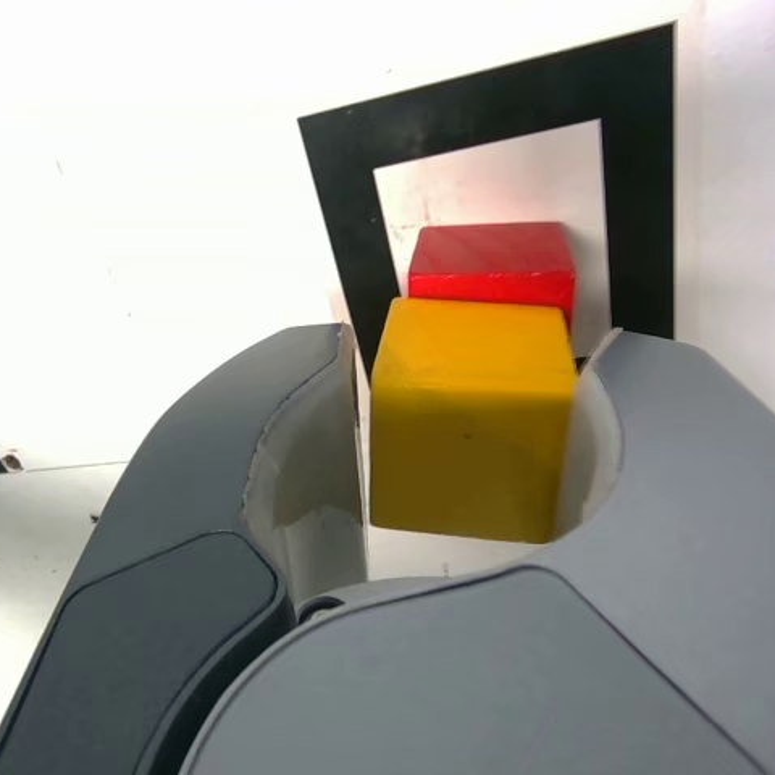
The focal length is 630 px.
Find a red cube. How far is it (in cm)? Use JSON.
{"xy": [485, 262], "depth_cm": 15.6}
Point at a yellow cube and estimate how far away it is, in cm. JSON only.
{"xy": [473, 380], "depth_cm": 11.8}
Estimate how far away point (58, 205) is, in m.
0.20
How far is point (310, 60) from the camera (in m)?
0.17
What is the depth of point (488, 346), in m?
0.13
